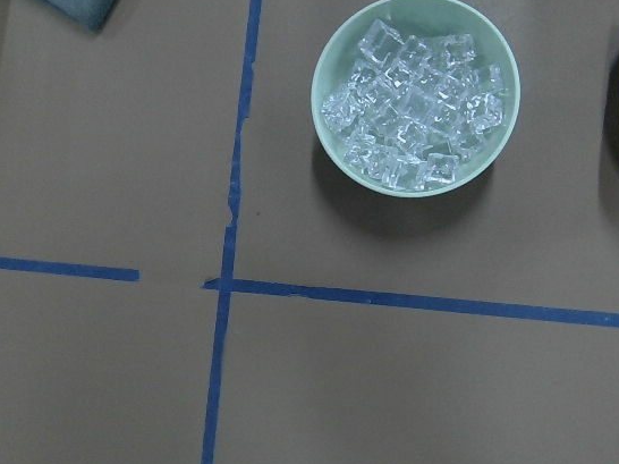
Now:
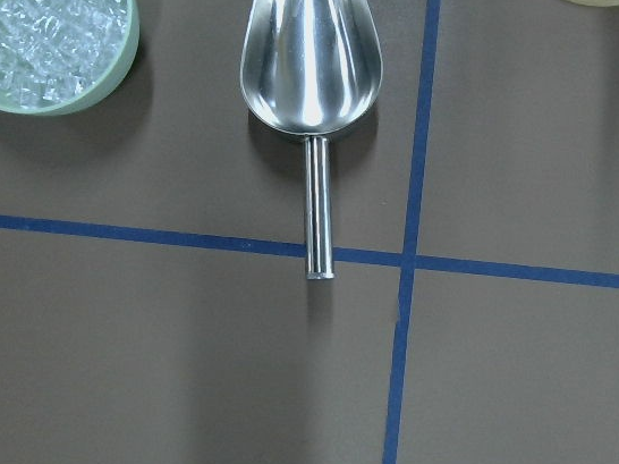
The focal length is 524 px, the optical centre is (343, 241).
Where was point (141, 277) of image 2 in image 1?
[492, 352]
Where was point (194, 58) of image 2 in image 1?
[539, 125]
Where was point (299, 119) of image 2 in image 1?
out of view
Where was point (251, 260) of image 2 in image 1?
[610, 336]
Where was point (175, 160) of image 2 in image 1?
[523, 232]
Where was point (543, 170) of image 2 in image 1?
out of view
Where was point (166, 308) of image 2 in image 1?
[520, 384]
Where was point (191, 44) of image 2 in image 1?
[535, 111]
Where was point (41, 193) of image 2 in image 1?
[384, 266]
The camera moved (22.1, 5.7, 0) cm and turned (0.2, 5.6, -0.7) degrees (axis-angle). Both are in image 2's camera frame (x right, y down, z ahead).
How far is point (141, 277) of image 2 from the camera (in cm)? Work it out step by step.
Match in image 1: (492, 352)
Lens distortion: small
Corrected for the turn = (492, 352) rotated by (-0.2, -5.6, 0.7) degrees = (437, 353)
Parallax in x = 437 - 141 = 296 px
Pixels from centre = 437 - 343 = 94 px
Depth = (focal length * move right - pixels from centre * move ahead) / parallax = (524 * 22.1 - 94 * 0) / 296 = (11580.4 - 0) / 296 = 11580.4 / 296 = 39.1 cm
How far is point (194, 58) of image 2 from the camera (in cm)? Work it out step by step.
Match in image 1: (539, 125)
Lens distortion: small
Corrected for the turn = (539, 125) rotated by (-0.2, -5.6, 0.7) degrees = (484, 132)
Parallax in x = 484 - 194 = 290 px
Pixels from centre = 484 - 343 = 141 px
Depth = (focal length * move right - pixels from centre * move ahead) / parallax = (524 * 22.1 - 141 * 0) / 290 = (11580.4 - 0) / 290 = 11580.4 / 290 = 39.9 cm
